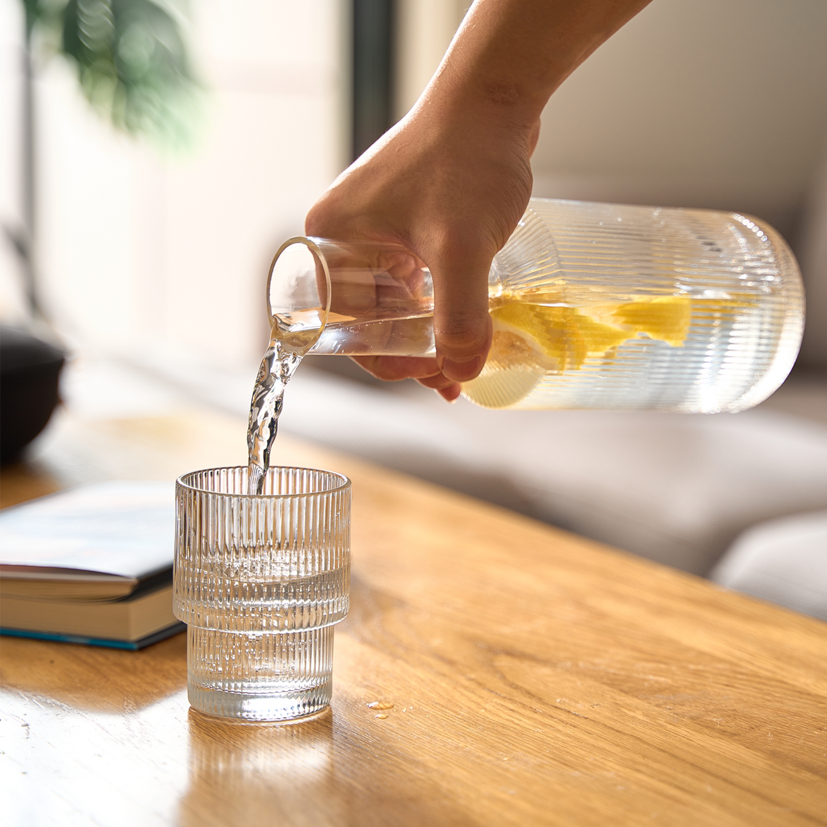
The glass carafe @ column 574, row 306 and the tumbler rim @ column 263, row 495: which is the larger item?
The glass carafe.

Estimate the distance from the camera to the glass tumbler @ column 262, row 589.
682 millimeters.

Would you mind estimating how wide the glass carafe @ column 574, row 306 is?
104 millimeters.

To grasp the glass tumbler @ column 262, row 589, what opening width is needed?
75 millimeters.

Sanity check: how long is the glass tumbler @ column 262, row 589 really?
108 millimeters.

